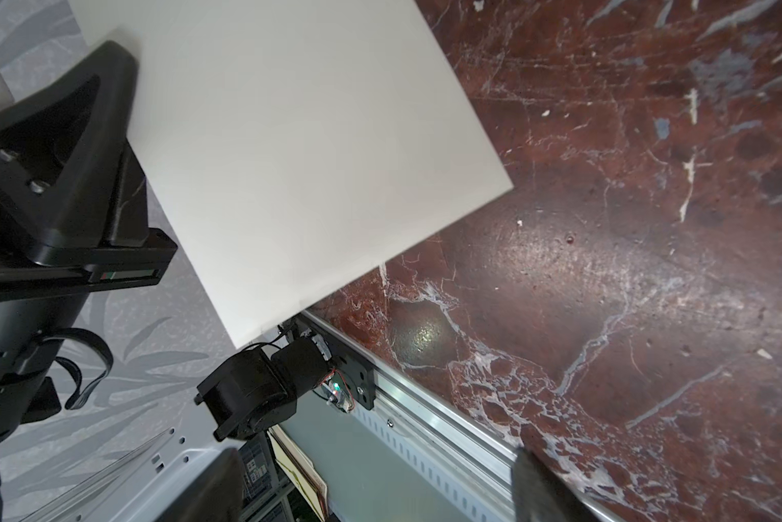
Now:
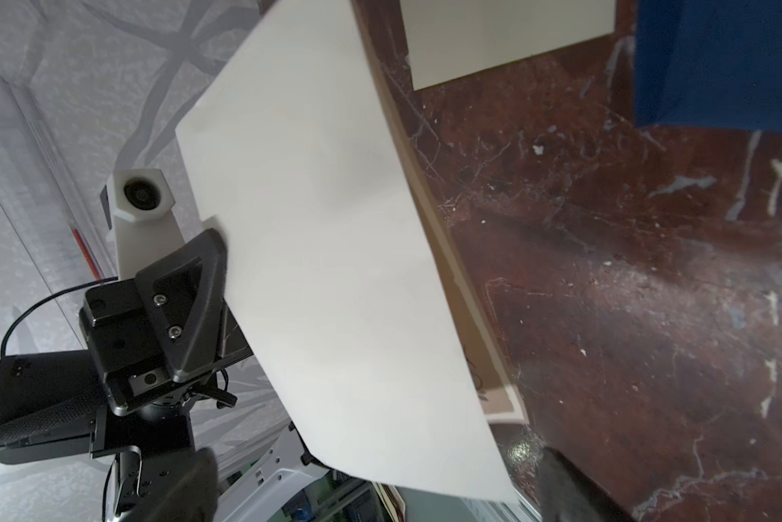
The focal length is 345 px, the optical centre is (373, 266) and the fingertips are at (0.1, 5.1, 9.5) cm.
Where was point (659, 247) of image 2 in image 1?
[595, 77]
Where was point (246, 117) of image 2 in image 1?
out of view
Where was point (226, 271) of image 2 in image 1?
[133, 96]
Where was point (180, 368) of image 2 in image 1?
[52, 227]
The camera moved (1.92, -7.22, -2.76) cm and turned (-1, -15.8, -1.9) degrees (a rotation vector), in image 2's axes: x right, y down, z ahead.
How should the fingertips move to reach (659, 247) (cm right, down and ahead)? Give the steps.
In image 1: (595, 77)
Lens distortion: small
Without the rotation = (595, 77) rotated by (1, 15.8, 1.9) degrees = (777, 27)
Parallax in y = 27 - 247 = -220 px
Pixels from centre = 27 - 266 = -239 px
Depth = (focal length · move down - pixels from centre · move ahead) / parallax = (345 · (-7.22) - (-239) · (-2.76)) / (-220) = (-2490.9 - 659.64) / (-220) = -3150.54 / (-220) = 14.3 cm
Right of the camera = (x - centre x) · depth / focal length = (659 - 373) · 14.3 / 345 = 11.9 cm
Down from the camera = (y - centre y) · depth / focal length = (247 - 266) · 14.3 / 345 = -0.8 cm
Offset = (right, down, depth) - fingertips = (11.9, -0.8, 14.3) - (0.1, 5.1, 9.5) = (11.8, -5.9, 4.8) cm
Between the fingers? no
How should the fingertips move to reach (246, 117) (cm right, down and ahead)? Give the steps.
In image 1: out of view, so can't triangulate
Estimated depth ≈ 14.3 cm
Right of the camera ≈ -5.3 cm
Down from the camera ≈ -5.7 cm
Offset = (right, down, depth) - fingertips = (-5.3, -5.7, 14.3) - (0.1, 5.1, 9.5) = (-5.4, -10.8, 4.8) cm
Between the fingers? no
